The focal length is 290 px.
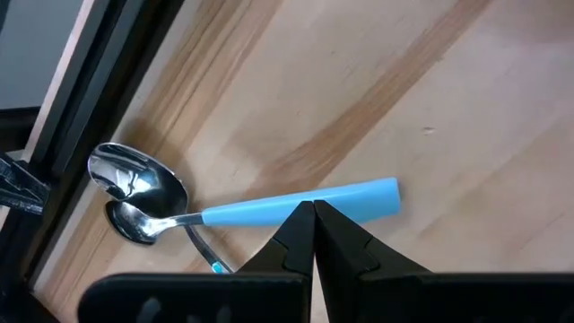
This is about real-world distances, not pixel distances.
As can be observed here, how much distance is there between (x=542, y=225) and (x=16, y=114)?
0.224 meters

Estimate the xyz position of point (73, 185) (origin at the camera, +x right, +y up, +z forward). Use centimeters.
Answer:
(-11.0, -1.1, 14.7)

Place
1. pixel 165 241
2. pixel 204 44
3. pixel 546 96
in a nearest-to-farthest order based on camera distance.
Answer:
1. pixel 546 96
2. pixel 204 44
3. pixel 165 241

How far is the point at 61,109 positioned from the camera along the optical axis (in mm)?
124

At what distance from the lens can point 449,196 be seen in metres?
0.104

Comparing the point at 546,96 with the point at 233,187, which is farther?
the point at 233,187

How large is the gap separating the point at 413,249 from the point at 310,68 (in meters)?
0.079

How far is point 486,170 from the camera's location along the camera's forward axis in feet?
0.324

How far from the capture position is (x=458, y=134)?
0.099 m

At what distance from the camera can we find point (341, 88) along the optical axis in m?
0.106

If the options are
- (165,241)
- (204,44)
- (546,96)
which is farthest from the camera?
(165,241)

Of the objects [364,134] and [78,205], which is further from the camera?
[78,205]

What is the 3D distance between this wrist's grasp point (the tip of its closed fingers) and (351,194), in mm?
15

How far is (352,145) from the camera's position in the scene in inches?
4.31

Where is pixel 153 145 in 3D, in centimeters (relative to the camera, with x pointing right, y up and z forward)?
(-6.3, 0.8, 13.4)

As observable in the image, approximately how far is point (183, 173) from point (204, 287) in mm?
107

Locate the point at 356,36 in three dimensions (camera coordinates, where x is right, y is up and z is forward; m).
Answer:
(0.023, 0.044, 0.100)

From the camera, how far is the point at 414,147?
104mm

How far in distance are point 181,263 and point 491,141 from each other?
5.66 inches

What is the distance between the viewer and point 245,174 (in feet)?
0.408

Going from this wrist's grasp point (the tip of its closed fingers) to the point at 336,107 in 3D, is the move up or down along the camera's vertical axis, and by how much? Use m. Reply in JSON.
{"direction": "up", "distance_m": 0.040}

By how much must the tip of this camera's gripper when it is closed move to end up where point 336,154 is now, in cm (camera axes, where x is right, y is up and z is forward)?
(0.8, 2.3, 0.2)

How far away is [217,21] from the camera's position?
0.370 ft

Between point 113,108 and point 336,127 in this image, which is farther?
point 113,108

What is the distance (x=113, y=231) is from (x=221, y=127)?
89mm

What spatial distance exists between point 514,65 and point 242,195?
0.108m

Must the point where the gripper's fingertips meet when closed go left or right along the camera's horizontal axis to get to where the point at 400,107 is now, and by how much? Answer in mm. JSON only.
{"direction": "right", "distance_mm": 29}
